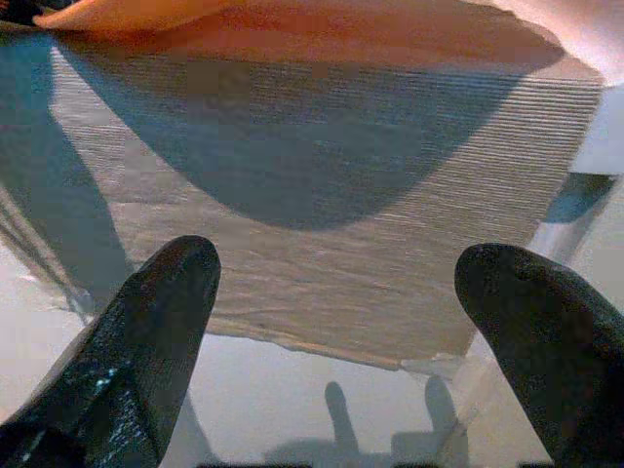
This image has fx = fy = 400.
The surface at (x=255, y=327) lies at roughly 26.6cm from the camera.
Going straight from the surface at (x=168, y=45) to the surface at (x=366, y=136) covers 8.2cm.
Measured from the camera, the surface at (x=366, y=136) sits behind the surface at (x=96, y=369) by 9.6cm.
The distance separating the surface at (x=137, y=318) and the surface at (x=72, y=66) is roughly 14.3cm.
Of the surface at (x=137, y=318) and the surface at (x=72, y=66), the camera is closer to the surface at (x=137, y=318).
